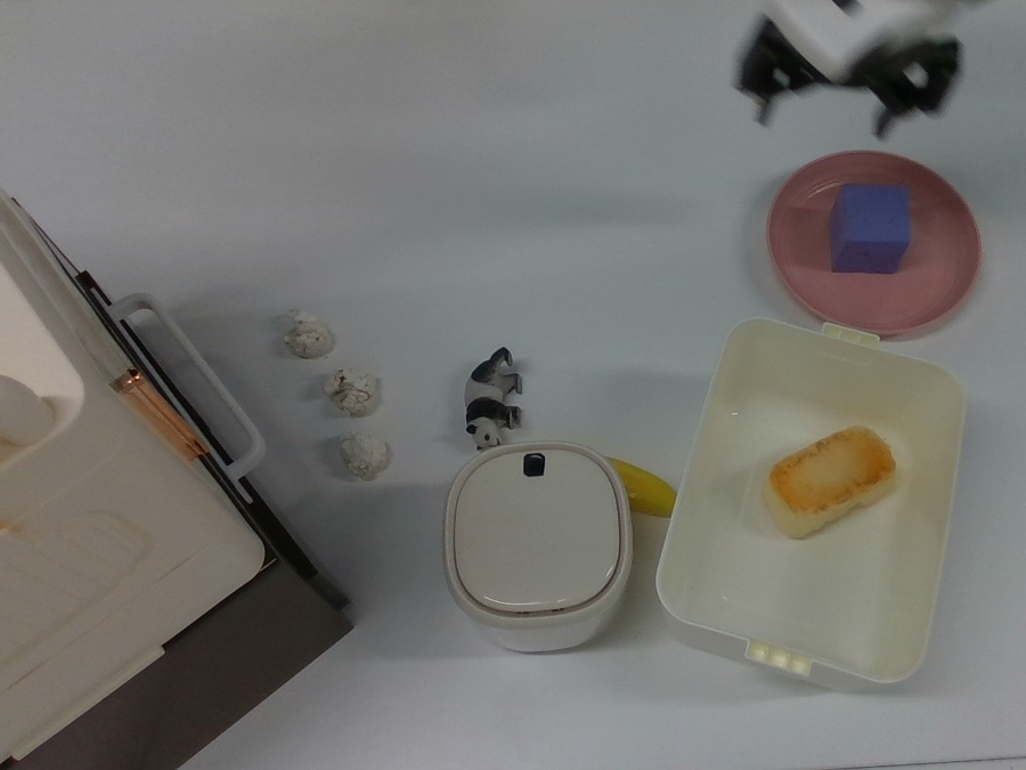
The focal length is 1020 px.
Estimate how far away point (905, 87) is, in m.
0.75
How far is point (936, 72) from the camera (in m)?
0.70
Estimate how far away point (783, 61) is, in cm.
73.5
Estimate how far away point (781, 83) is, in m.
0.73
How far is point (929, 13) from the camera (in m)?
0.60
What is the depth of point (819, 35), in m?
0.58
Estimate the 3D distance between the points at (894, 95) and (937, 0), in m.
0.14
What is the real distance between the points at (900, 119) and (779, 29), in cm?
13.3
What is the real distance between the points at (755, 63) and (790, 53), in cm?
3.8
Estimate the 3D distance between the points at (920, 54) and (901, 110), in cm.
5.4
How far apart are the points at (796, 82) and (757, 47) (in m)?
0.04
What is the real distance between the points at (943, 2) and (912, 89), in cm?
15.9
